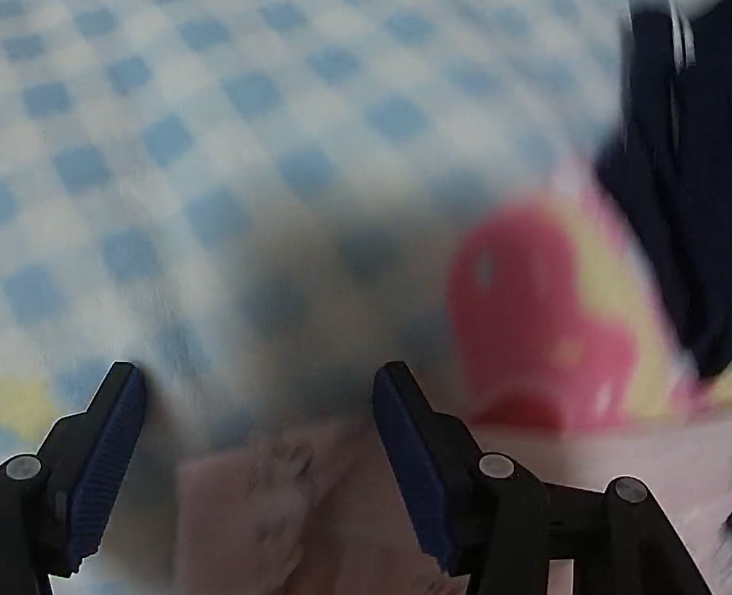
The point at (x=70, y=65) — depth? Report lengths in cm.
13.4 centimeters
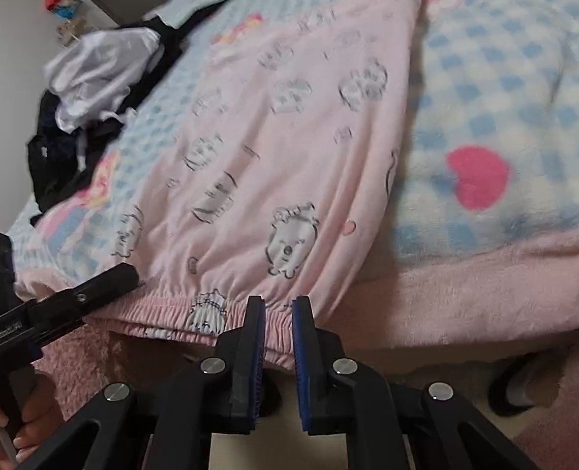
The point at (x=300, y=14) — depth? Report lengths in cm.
32.8 centimeters
